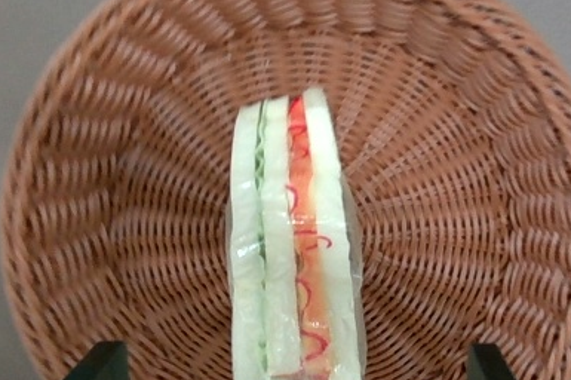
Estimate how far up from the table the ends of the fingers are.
~168 millimetres
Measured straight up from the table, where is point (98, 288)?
~24 millimetres
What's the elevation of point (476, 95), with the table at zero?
~25 millimetres
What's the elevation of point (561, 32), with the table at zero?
~0 millimetres
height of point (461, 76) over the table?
~25 millimetres
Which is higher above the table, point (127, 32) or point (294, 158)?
point (294, 158)
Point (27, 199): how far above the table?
~52 millimetres
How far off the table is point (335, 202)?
~108 millimetres
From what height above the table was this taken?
~326 millimetres
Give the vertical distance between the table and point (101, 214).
~18 millimetres
